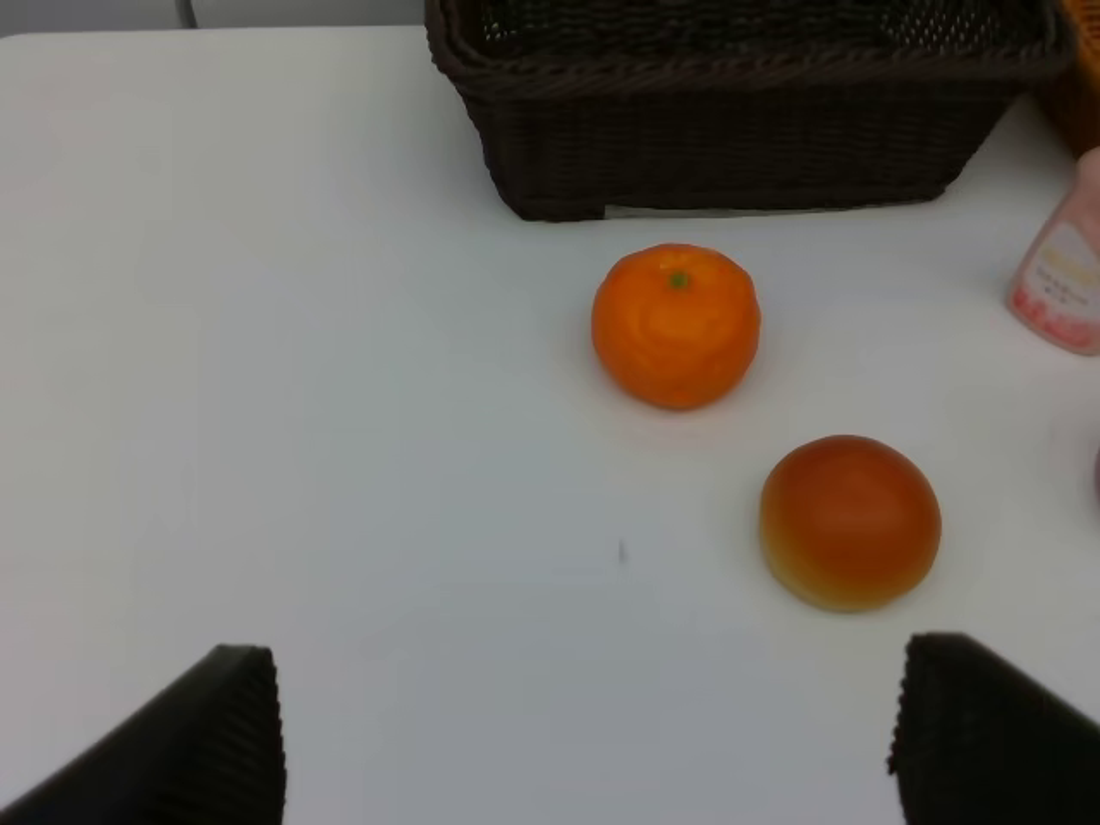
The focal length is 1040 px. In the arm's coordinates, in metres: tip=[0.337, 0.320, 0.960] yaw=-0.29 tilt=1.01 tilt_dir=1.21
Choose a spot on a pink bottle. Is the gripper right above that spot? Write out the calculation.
Pink bottle: pixel (1057, 277)
Where the gripper would land: below the image
Offset right in the image ≈ 0.226 m
Offset up in the image ≈ 0.249 m
Image right, in the arm's axes = (cos(yaw), sin(yaw)) = (cos(-0.29), sin(-0.29)) = (0.958, -0.286)
Image up, in the arm's axes = (-sin(yaw), cos(yaw)) = (0.286, 0.958)
Move = offset right × image right + offset up × image up = 0.226 × (0.958, -0.286) + 0.249 × (0.286, 0.958) = (0.288, 0.174) m
Goal = tip + move = (0.337, 0.320) + (0.288, 0.174) = (0.625, 0.494) m
Length of the move = √(0.288² + 0.174²) = 0.336 m
Lined up (within 0.02 m)? 0.336 ≥ 0.02, so no
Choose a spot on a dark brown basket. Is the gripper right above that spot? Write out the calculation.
Dark brown basket: pixel (739, 103)
Where the gripper would land: below the image
Offset right in the image ≈ 0.094 m
Offset up in the image ≈ 0.316 m
Image right, in the arm's axes = (cos(yaw), sin(yaw)) = (cos(-0.29), sin(-0.29)) = (0.958, -0.286)
Image up, in the arm's axes = (-sin(yaw), cos(yaw)) = (0.286, 0.958)
Move = offset right × image right + offset up × image up = 0.094 × (0.958, -0.286) + 0.316 × (0.286, 0.958) = (0.180, 0.276) m
Goal = tip + move = (0.337, 0.320) + (0.180, 0.276) = (0.517, 0.596) m
Length of the move = √(0.180² + 0.276²) = 0.330 m
Lined up (within 0.02 m)? 0.330 ≥ 0.02, so no
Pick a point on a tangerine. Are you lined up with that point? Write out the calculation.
Tangerine: pixel (674, 325)
Where the gripper would land: below the image
Offset right in the image ≈ 0.064 m
Offset up in the image ≈ 0.219 m
Image right, in the arm's axes = (cos(yaw), sin(yaw)) = (cos(-0.29), sin(-0.29)) = (0.958, -0.286)
Image up, in the arm's axes = (-sin(yaw), cos(yaw)) = (0.286, 0.958)
Move = offset right × image right + offset up × image up = 0.064 × (0.958, -0.286) + 0.219 × (0.286, 0.958) = (0.124, 0.191) m
Goal = tip + move = (0.337, 0.320) + (0.124, 0.191) = (0.461, 0.511) m
Length of the move = √(0.124² + 0.191²) = 0.228 m
Lined up (within 0.02 m)? 0.228 ≥ 0.02, so no
